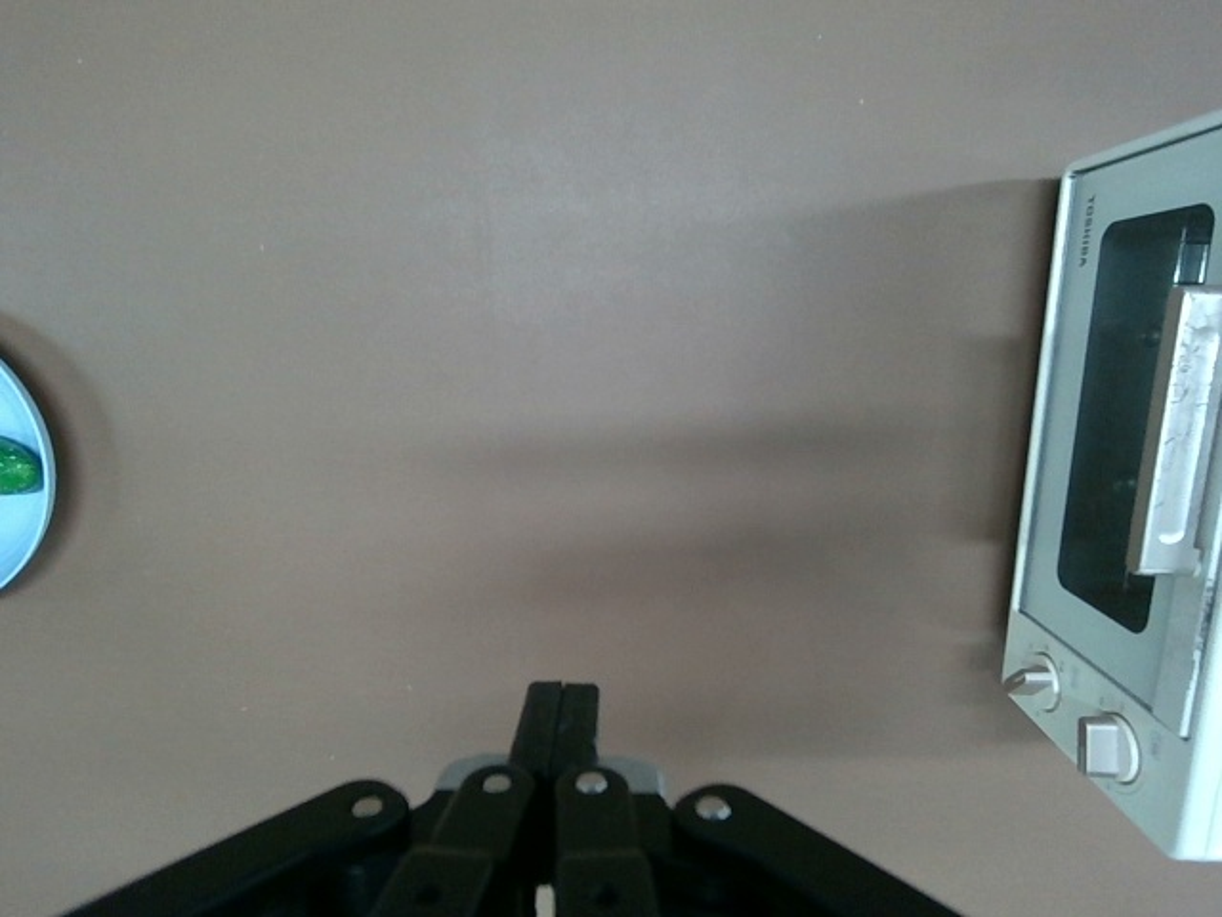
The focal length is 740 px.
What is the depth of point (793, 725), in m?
0.572
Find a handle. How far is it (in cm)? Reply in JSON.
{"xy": [1184, 430], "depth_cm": 33.2}
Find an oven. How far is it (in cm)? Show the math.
Pixel: (1070, 631)
Endpoints: (1111, 149), (1111, 799)
Apparent span = 799 - 149 = 650 px
Physical span ≈ 37.1 cm
Distance from the camera = focal length * physical span / apparent span = 740 * 37.1 / 650 = 42.2 cm
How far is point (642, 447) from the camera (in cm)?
53.1
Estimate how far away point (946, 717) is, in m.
0.570
